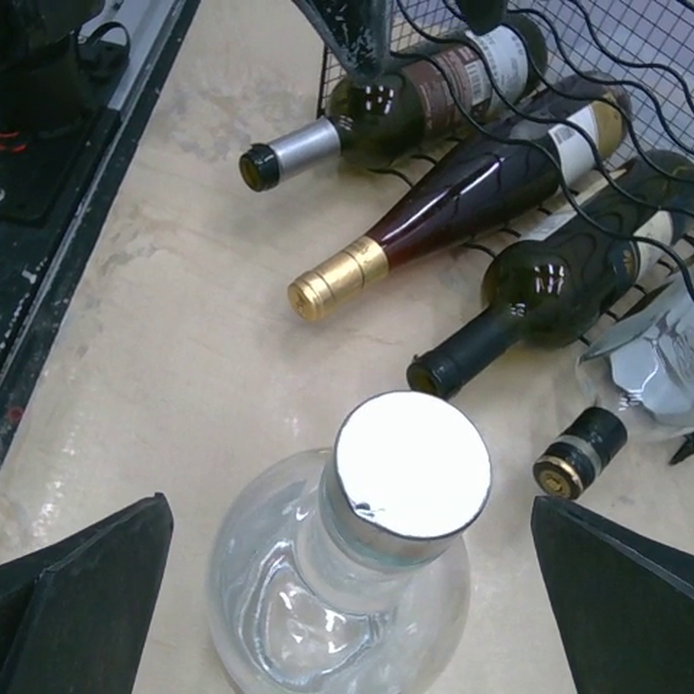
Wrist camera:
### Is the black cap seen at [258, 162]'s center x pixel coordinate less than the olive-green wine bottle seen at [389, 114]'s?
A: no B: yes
B

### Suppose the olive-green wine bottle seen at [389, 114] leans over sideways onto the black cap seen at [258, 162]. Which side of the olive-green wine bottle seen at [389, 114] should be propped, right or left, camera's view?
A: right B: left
B

